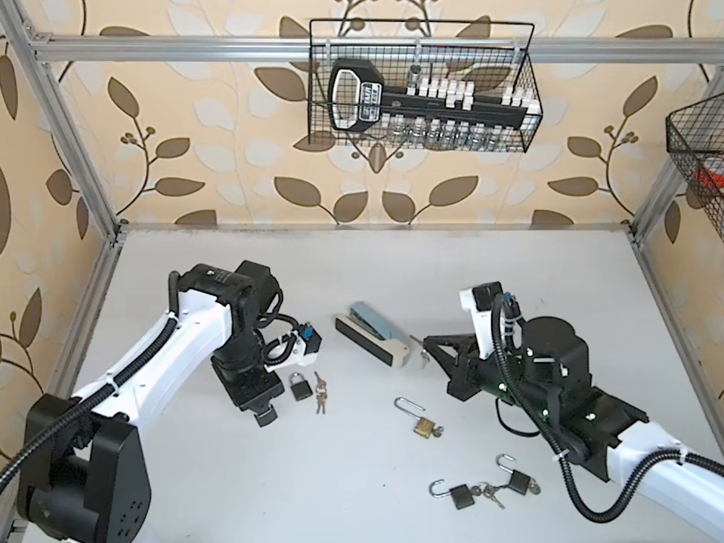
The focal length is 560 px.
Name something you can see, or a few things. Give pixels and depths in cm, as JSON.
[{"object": "brass padlock", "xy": [424, 428], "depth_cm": 92.8}, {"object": "red capped item in basket", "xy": [716, 172], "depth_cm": 89.1}, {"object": "keys between black padlocks", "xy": [487, 489], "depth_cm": 86.6}, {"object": "black socket tool set", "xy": [412, 108], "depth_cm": 84.0}]
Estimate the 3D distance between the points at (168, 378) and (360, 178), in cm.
74.1
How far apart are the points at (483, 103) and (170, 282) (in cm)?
53.7
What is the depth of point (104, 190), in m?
1.205
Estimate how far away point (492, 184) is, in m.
1.185
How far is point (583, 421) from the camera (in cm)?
59.9
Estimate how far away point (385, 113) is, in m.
0.881
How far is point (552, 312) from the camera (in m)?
1.090
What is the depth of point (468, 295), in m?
0.699
